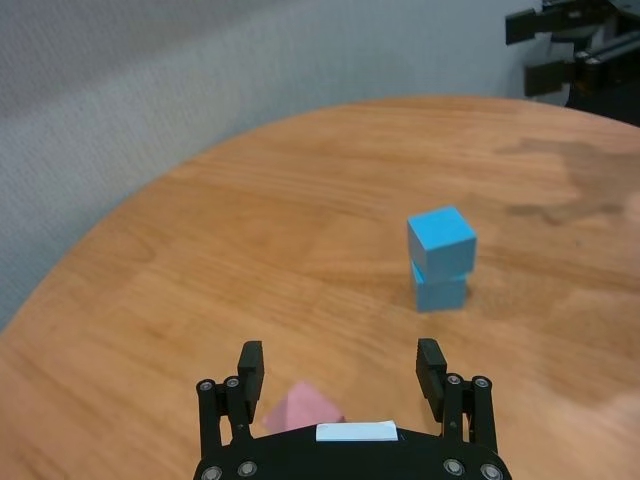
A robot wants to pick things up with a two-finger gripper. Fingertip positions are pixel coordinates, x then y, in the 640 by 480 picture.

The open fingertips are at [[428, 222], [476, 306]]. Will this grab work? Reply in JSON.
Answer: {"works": true}

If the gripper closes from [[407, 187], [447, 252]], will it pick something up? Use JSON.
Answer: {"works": false, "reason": "finger_hits_object"}

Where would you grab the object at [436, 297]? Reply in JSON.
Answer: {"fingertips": [[397, 272], [482, 253]]}

